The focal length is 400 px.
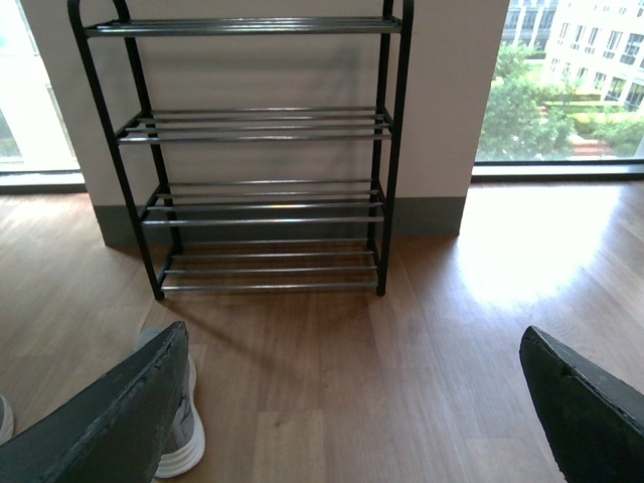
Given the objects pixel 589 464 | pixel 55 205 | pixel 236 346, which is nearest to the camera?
pixel 589 464

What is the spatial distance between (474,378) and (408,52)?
0.548 metres

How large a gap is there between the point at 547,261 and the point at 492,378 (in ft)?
1.482

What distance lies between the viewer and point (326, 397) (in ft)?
2.188

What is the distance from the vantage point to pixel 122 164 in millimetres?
672

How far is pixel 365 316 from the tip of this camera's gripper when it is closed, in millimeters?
740

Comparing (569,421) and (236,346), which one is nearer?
(569,421)

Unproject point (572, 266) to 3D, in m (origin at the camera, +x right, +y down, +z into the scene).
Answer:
(0.619, 0.049, 0.985)

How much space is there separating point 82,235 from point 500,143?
4.343 feet

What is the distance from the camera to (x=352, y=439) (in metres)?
0.609

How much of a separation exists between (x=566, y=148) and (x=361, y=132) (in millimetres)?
900

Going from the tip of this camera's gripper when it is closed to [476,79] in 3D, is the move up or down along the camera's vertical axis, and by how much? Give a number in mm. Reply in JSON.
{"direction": "up", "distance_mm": 378}

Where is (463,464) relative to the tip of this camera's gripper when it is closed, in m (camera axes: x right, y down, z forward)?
(0.197, 0.295, 0.477)

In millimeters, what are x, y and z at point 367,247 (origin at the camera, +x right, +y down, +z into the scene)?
(118, 2, 1047)

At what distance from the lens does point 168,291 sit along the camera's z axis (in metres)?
0.872

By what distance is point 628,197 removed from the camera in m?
1.314

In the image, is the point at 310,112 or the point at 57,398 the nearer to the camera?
the point at 57,398

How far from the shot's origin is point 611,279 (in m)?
0.945

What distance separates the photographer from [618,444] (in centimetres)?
7.0

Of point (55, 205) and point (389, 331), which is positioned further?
point (55, 205)

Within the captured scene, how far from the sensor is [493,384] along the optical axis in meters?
0.688

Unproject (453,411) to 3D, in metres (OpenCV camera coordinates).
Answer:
(0.213, 0.268, 0.648)

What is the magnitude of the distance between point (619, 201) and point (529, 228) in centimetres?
41.3

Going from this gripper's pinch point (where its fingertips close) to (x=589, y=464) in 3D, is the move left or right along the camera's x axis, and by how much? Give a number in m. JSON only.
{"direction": "right", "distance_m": 0.043}

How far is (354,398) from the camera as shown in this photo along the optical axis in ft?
2.187

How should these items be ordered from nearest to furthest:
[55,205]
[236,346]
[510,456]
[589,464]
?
[589,464]
[510,456]
[236,346]
[55,205]

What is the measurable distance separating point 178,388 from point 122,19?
2.696 ft
